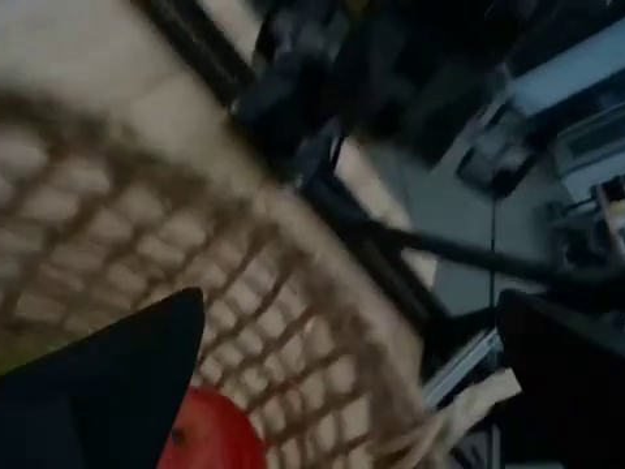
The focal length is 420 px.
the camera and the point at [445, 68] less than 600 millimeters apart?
yes
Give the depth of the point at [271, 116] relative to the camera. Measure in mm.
About 471 millimeters from the camera.
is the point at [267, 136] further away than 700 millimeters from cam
no
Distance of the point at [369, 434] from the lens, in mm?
It's 184 millimeters away.
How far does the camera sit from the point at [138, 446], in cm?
It's roughly 7.5 centimeters from the lens.
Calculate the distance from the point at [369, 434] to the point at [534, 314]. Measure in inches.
~4.7 inches
